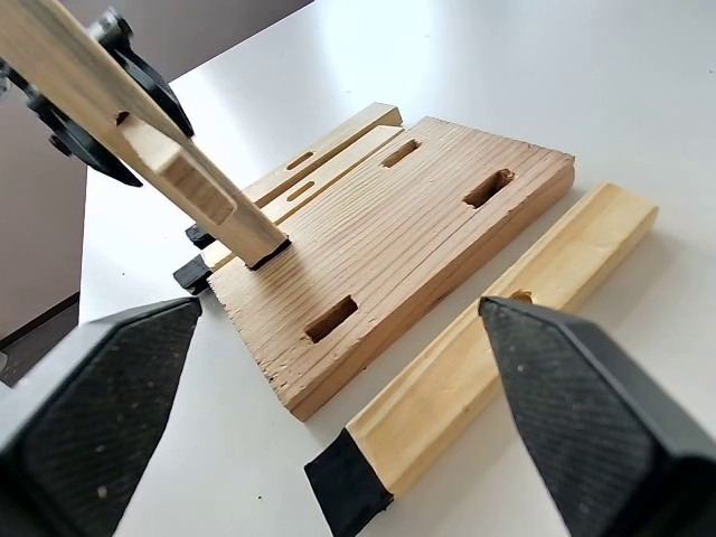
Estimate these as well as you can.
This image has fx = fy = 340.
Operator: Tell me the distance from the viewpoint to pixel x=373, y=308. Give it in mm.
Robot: About 195 millimeters.
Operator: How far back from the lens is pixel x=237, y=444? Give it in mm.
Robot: About 199 millimeters.
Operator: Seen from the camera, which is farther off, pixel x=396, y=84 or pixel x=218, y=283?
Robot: Pixel x=396, y=84.
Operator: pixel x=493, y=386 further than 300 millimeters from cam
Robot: No.
